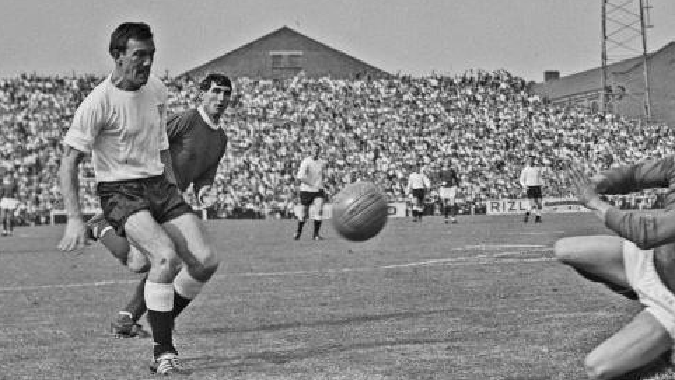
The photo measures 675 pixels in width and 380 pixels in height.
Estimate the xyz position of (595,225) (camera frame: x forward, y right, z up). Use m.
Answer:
(29.25, 6.29, -0.85)

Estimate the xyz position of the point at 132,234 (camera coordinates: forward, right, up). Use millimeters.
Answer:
(7711, -1304, -285)

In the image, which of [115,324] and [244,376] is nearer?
[244,376]

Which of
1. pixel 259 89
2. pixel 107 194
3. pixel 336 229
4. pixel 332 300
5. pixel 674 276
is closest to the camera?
pixel 674 276

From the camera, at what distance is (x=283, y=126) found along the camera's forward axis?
53665 millimetres

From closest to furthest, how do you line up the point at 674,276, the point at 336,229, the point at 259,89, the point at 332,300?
the point at 674,276, the point at 336,229, the point at 332,300, the point at 259,89

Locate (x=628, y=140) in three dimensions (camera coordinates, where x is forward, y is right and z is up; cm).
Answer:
(5708, 1381, 233)

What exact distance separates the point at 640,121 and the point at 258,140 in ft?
70.6

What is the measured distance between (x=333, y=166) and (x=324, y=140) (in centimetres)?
201

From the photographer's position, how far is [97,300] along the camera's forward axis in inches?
484

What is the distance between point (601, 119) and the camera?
5876 cm

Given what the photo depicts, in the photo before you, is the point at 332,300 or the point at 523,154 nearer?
the point at 332,300

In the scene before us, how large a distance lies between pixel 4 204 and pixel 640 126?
3560 cm

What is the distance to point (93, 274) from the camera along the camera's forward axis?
649 inches

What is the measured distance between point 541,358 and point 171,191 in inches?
105

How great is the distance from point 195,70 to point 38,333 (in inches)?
2731

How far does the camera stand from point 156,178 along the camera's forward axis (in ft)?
26.2

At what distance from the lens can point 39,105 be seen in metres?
51.8

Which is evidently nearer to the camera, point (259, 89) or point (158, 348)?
point (158, 348)

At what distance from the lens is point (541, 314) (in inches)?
378

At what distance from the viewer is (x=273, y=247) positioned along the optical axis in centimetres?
2281

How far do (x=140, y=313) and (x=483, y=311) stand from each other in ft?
9.21

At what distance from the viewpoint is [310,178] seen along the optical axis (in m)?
26.8
